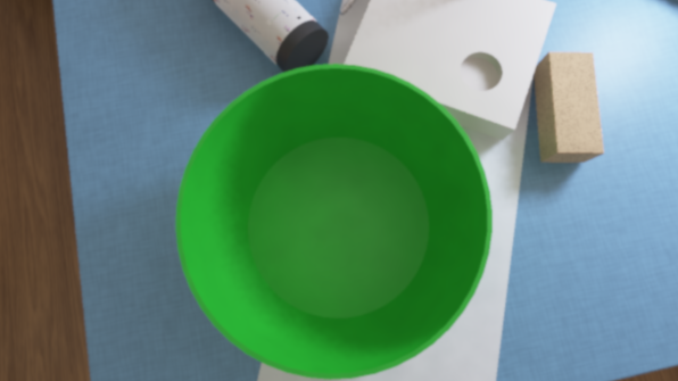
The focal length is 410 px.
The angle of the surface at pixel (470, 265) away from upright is 4°.
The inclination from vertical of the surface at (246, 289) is 21°.
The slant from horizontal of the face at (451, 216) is 71°.
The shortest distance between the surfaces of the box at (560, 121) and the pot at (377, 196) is 12 cm.
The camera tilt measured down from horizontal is 79°.
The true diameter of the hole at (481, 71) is 5 cm.
